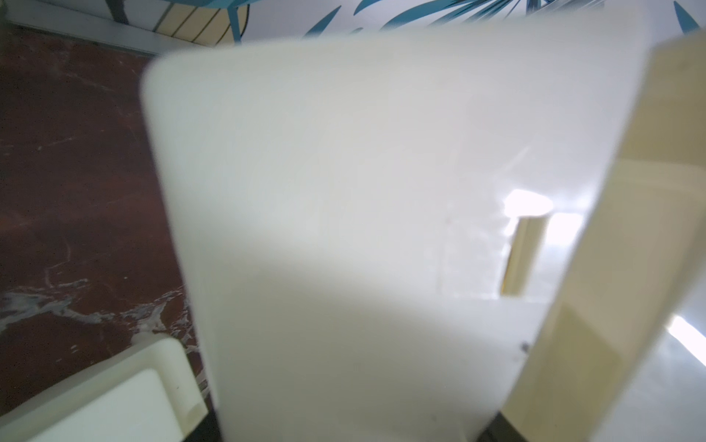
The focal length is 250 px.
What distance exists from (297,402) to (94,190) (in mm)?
226

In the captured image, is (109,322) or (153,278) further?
(153,278)

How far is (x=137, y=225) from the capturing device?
0.196 metres

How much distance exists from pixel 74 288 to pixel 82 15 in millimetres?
210

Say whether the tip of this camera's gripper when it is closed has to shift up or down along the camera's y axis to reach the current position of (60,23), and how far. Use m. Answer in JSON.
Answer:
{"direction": "up", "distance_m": 0.194}

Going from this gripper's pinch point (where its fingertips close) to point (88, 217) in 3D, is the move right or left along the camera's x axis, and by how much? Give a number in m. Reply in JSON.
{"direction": "left", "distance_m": 0.189}

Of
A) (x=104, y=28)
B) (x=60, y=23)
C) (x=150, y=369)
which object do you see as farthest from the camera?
(x=104, y=28)

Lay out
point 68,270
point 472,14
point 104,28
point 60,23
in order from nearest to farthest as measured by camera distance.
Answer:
point 68,270, point 60,23, point 104,28, point 472,14

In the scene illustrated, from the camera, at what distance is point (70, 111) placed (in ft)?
0.587

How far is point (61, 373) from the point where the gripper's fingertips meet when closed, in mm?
199

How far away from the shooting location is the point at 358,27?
0.336 meters

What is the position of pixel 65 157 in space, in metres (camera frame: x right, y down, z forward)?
(-0.202, -0.041, 0.173)

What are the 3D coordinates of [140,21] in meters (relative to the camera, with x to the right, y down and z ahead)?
(-0.198, -0.175, 0.231)

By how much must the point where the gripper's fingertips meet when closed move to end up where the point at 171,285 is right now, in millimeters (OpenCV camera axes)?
(-151, 0, 110)

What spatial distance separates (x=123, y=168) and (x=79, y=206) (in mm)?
37

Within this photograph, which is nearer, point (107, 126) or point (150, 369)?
point (150, 369)

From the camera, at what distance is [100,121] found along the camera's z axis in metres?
0.190

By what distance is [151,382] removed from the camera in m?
0.129

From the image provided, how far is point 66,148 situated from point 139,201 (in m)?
0.051

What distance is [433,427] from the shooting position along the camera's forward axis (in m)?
0.062

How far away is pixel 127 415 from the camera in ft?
0.374

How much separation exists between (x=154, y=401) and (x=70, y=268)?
112 millimetres

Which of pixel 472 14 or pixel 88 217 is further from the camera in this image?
pixel 472 14

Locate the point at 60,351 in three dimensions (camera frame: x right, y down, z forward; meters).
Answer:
(-0.187, 0.078, 0.158)

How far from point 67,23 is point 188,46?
89mm

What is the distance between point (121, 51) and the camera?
208mm

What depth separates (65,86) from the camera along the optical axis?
179 mm
